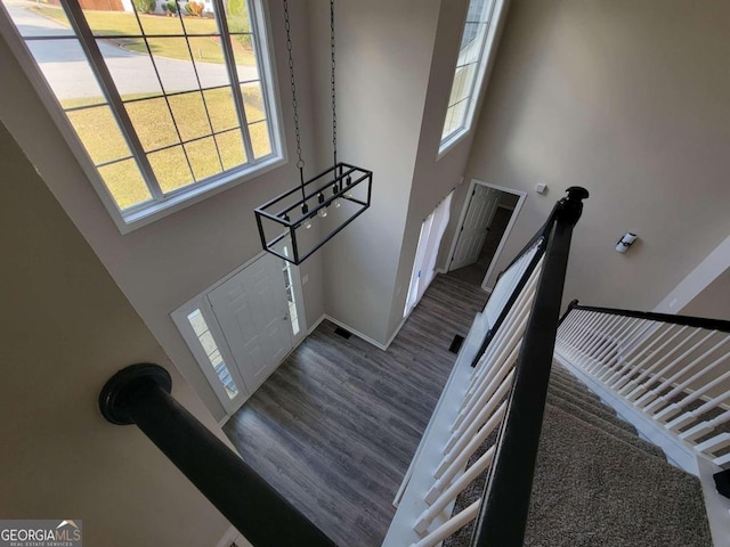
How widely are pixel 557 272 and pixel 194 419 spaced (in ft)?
3.77

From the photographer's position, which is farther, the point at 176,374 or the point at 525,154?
the point at 525,154

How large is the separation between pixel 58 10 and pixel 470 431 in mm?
2780

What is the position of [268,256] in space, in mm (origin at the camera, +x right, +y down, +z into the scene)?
(-1075, -185, 3332)

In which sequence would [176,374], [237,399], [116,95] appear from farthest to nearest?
[237,399] > [116,95] > [176,374]

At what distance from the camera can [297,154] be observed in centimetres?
316

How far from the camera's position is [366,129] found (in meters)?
3.04

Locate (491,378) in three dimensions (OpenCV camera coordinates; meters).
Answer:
(0.53, 0.44, 1.25)

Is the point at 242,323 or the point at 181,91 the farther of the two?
the point at 242,323

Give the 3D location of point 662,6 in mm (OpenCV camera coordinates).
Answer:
(3059, -2754, 3074)

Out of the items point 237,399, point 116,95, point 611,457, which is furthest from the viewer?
point 237,399

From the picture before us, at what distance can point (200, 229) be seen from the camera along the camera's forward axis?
249 centimetres

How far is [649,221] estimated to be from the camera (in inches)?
154

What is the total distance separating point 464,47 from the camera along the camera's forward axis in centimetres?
330

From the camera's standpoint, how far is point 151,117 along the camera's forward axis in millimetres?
2004

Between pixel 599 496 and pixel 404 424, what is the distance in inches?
109

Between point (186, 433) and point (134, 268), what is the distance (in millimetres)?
2135

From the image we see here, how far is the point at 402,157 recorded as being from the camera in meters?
2.99

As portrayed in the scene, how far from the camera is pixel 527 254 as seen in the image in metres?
2.44

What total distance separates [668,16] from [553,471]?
457 centimetres

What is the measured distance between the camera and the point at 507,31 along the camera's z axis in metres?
3.88

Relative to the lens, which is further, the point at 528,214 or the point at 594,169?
the point at 528,214

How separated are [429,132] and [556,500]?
9.79ft
